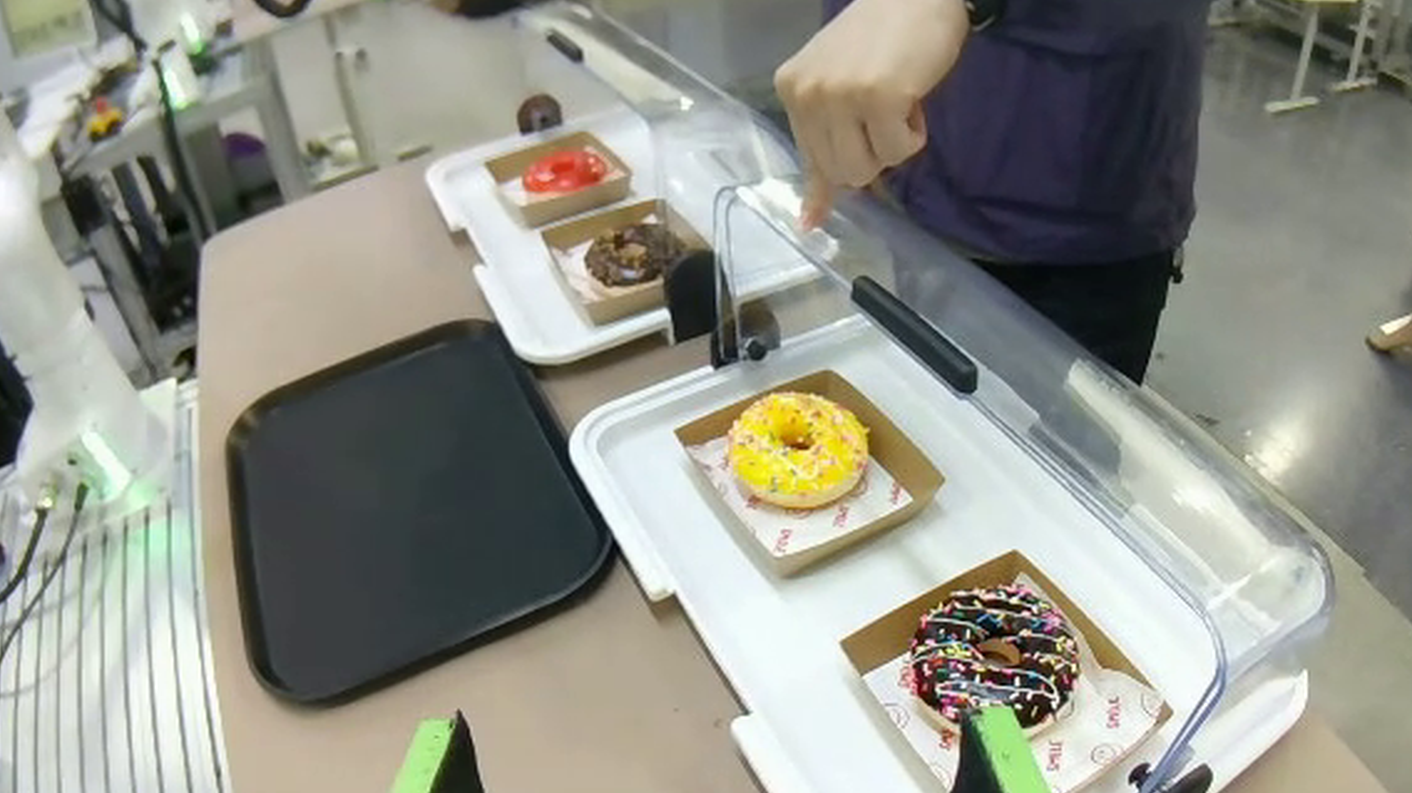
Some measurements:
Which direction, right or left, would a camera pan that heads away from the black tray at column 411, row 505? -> right
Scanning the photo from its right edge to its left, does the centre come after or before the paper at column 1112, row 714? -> after
